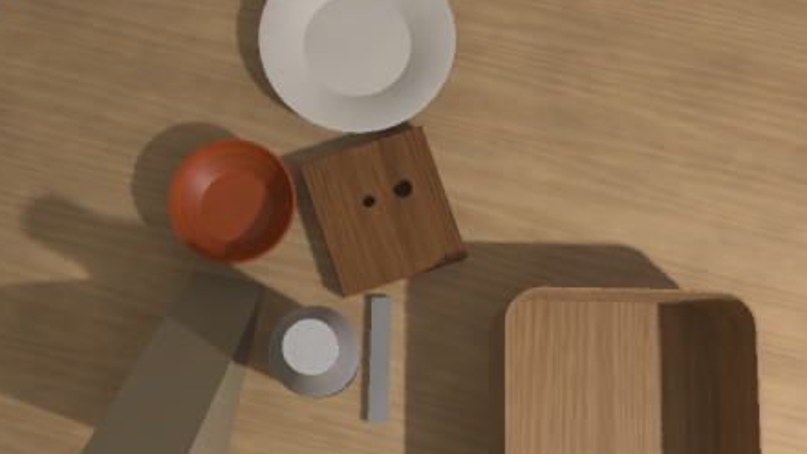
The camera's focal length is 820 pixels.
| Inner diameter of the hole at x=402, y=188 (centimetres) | 1.4 |
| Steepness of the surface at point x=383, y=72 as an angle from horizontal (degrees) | 0 |
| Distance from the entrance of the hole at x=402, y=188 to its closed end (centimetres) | 1.3 |
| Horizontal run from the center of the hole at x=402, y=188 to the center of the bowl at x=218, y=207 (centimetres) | 12.0 |
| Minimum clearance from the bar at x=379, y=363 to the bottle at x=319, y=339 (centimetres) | 0.7 |
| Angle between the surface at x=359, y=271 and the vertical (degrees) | 90 |
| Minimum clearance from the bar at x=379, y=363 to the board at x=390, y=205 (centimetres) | 0.6 |
